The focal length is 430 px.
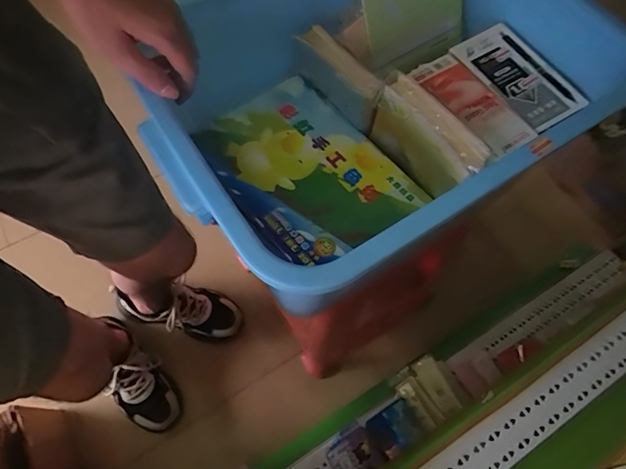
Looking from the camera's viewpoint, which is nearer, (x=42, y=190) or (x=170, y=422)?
(x=42, y=190)

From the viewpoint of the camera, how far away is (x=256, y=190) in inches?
20.34

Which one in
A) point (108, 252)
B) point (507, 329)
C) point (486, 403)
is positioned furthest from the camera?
point (507, 329)

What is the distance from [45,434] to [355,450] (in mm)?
615

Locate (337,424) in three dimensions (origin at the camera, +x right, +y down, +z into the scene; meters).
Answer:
(0.050, 0.395, 0.892)

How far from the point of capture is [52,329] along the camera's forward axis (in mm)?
437

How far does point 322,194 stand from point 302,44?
0.675 feet

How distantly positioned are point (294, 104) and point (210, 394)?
67.6 centimetres

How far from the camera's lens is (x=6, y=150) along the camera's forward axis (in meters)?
0.367

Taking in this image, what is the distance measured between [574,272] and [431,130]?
63.2 centimetres

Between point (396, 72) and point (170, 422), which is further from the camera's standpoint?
point (170, 422)

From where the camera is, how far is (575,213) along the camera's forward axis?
111.1 cm

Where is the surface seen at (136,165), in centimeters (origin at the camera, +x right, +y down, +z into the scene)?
(-20.1, -7.9, 48.8)

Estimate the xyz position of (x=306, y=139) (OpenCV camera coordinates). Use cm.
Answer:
(-0.8, -12.1, 54.7)

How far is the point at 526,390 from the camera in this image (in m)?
0.520

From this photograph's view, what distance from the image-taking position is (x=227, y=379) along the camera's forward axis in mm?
957

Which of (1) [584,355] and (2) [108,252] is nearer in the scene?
(2) [108,252]

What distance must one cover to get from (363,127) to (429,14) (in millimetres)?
156

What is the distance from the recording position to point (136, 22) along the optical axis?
1.099 feet

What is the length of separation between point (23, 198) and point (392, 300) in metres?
0.584

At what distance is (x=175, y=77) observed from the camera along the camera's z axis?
1.270 feet

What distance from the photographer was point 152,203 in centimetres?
50.5

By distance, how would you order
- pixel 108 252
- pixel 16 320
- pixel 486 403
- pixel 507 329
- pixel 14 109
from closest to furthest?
1. pixel 14 109
2. pixel 16 320
3. pixel 108 252
4. pixel 486 403
5. pixel 507 329
